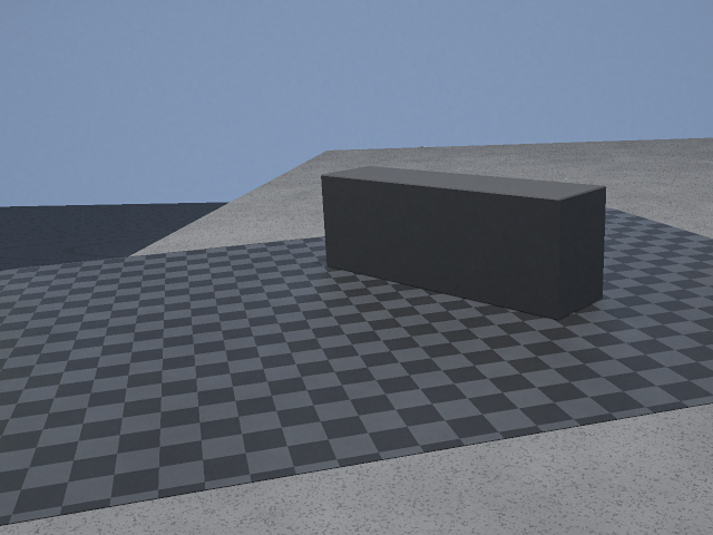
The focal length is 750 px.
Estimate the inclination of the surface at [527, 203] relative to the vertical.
0°

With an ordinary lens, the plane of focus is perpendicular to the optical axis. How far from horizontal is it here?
75°

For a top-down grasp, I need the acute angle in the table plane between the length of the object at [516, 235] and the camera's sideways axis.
47°

